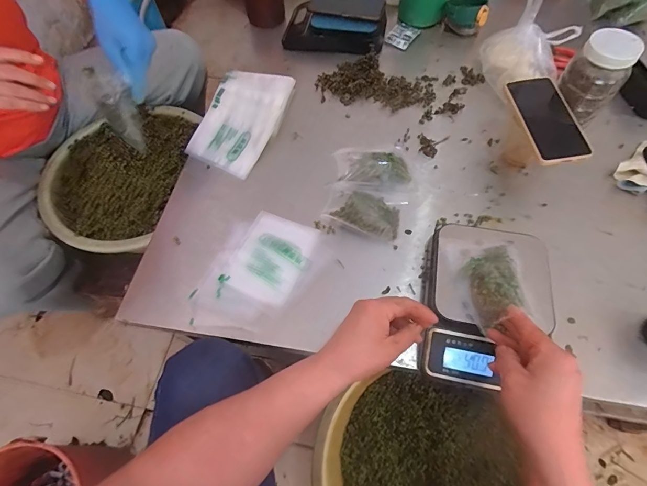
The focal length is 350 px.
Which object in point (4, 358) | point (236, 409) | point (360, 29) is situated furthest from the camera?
point (4, 358)

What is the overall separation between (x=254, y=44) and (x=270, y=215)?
20.84 inches

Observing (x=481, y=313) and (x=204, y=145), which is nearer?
(x=481, y=313)

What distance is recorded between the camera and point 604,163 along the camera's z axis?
1.996ft

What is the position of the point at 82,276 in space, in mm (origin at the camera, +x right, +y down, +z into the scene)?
(-542, 76, 792)

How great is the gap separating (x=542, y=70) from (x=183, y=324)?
0.743 meters

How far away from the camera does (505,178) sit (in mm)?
615

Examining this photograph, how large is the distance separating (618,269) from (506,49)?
0.425 m

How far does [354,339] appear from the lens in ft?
1.186

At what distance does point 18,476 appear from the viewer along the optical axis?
29.04 inches

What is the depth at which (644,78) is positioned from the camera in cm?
65.5

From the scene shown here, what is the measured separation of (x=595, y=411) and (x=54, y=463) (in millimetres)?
1101

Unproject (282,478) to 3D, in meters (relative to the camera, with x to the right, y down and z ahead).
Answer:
(-0.091, 0.530, 0.793)

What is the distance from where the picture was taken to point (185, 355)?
42.8cm

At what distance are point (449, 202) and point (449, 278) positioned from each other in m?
0.179

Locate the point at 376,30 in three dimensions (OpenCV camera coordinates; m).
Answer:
(0.118, -0.477, 0.789)

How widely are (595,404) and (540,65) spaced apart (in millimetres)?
609

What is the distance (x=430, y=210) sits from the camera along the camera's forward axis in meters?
0.586

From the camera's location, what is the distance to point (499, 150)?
64.3 cm

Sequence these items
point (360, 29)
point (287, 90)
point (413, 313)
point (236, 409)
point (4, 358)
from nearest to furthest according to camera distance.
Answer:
point (236, 409)
point (413, 313)
point (287, 90)
point (360, 29)
point (4, 358)

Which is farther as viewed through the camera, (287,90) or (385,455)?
(287,90)

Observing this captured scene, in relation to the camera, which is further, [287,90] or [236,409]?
[287,90]

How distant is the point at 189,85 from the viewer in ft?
2.848
